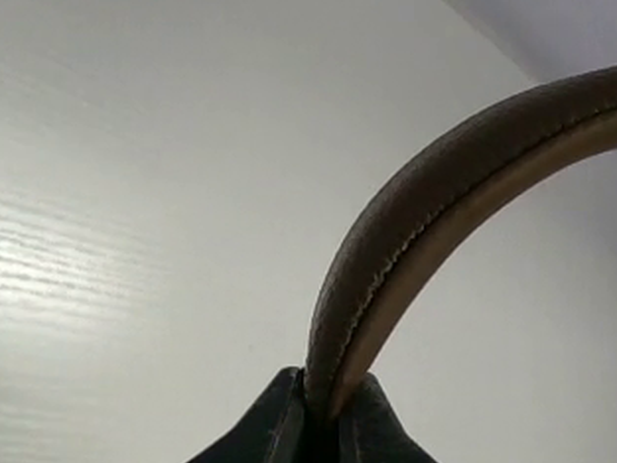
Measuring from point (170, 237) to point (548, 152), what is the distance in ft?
0.882

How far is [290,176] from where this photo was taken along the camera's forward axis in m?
0.433

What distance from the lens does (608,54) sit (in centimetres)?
63.5

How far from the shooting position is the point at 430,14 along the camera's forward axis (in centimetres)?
56.0

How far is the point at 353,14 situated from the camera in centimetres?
48.9

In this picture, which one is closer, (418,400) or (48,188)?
(48,188)

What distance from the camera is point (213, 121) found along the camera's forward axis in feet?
1.292

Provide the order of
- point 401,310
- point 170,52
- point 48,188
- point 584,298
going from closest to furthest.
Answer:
point 401,310 < point 48,188 < point 170,52 < point 584,298

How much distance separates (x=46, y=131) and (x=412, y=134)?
0.889 ft

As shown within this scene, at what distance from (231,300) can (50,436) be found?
0.373 ft

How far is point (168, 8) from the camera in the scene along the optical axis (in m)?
0.380

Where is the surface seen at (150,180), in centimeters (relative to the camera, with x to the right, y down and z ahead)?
(-7.2, -2.3, 36.2)

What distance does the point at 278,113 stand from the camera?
0.431m

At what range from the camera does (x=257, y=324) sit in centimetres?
40.2

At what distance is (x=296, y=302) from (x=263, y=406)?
308 mm

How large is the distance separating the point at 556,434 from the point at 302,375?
1.945 ft

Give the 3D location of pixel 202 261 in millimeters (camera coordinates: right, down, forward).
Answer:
(-51, 15, 379)

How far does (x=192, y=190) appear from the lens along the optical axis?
0.379 meters

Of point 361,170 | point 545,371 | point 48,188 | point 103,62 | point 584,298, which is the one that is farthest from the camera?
point 584,298

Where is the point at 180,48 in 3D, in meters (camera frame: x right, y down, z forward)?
(-0.061, -0.087, 0.383)

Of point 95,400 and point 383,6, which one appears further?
point 383,6

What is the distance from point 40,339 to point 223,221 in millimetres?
114

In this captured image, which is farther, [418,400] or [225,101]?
[418,400]
